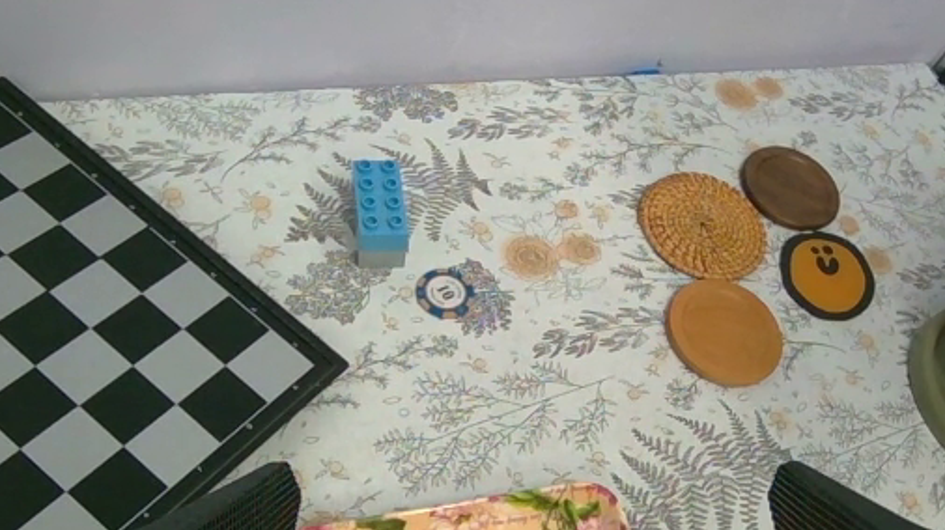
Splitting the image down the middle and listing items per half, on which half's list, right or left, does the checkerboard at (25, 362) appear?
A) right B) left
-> B
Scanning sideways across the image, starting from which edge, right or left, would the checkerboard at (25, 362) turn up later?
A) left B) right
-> B
